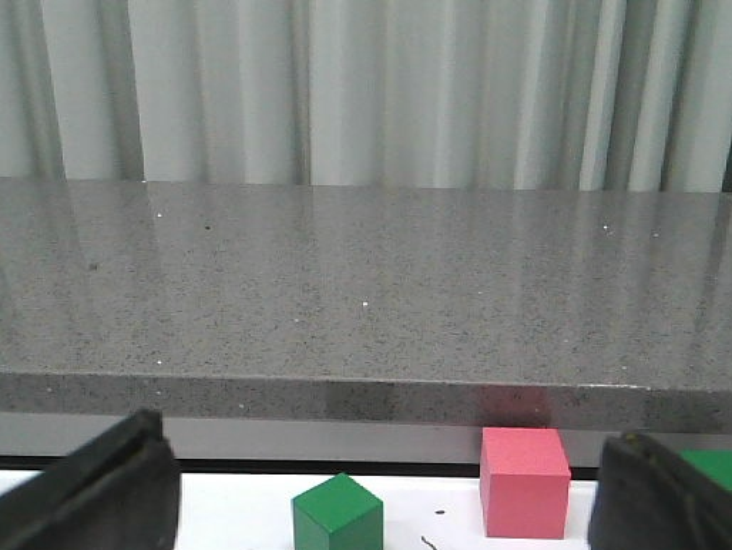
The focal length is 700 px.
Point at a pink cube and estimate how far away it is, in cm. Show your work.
Position in the image: (523, 459)
Edges: (525, 429), (525, 537)
Span in the image = 537 - 429 = 108 px
Actual span ≈ 8.2 cm
Depth = focal length * actual span / span in the image = 700 * 8.2 / 108 = 53.1 cm
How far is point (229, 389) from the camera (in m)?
0.576
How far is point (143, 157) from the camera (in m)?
1.156
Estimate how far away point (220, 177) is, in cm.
117.9
